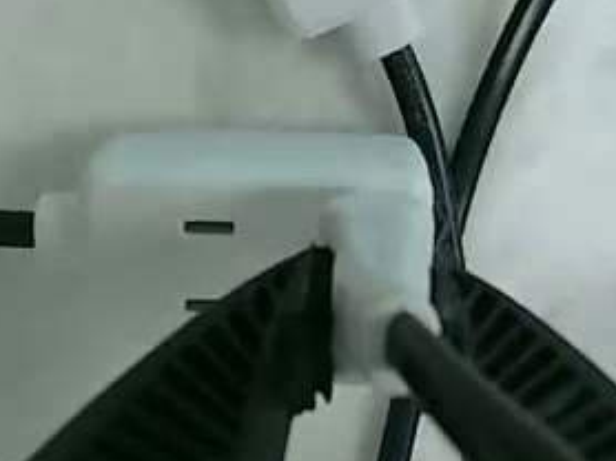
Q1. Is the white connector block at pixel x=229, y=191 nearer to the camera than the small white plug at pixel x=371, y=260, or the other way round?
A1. small white plug

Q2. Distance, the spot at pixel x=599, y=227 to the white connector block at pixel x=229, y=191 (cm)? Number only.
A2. 7.4

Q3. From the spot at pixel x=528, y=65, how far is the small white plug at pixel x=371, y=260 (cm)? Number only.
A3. 7.3

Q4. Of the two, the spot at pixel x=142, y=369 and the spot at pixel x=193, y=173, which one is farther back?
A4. spot at pixel x=193, y=173

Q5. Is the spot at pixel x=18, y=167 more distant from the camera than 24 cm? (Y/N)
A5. N

